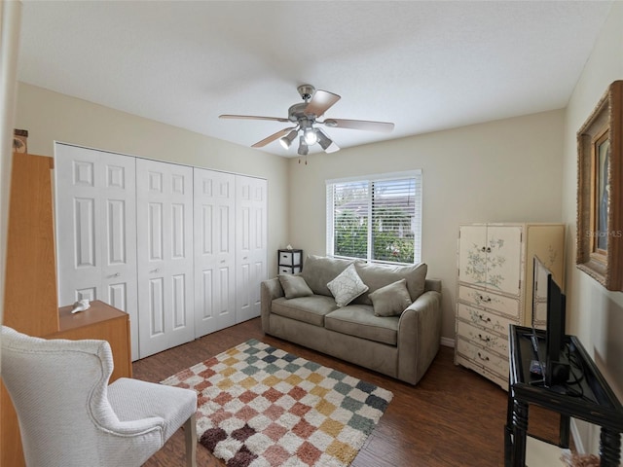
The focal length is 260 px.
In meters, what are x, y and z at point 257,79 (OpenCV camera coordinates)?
(-0.42, -1.20, 2.06)

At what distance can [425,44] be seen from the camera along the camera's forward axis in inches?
65.2

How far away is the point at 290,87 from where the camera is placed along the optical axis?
85.4 inches

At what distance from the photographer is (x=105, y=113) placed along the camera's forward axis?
2588 millimetres

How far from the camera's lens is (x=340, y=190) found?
4117 millimetres

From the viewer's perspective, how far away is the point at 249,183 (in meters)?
3.98

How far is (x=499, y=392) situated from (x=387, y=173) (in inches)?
103

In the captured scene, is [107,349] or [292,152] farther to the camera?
[292,152]

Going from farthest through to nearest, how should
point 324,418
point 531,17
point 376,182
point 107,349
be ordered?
point 376,182 → point 324,418 → point 531,17 → point 107,349

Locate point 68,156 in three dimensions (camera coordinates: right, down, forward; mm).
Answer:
(-2180, -695, 2373)

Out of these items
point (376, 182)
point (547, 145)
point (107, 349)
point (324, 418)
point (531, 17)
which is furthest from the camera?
point (376, 182)

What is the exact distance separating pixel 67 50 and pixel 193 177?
1.64 m

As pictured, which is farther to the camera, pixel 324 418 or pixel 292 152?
pixel 292 152

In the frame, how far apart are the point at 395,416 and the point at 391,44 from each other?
103 inches

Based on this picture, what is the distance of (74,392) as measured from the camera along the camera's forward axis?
3.41ft

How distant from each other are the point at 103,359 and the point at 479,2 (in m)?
2.40

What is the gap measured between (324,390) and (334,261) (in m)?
1.71

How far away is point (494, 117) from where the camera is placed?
2770 mm

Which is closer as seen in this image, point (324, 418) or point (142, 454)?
point (142, 454)

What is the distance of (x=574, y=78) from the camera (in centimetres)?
202

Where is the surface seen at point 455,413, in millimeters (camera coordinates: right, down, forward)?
(1101, 1385, 2027)

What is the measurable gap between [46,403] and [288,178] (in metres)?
4.03

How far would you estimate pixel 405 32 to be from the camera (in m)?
1.55
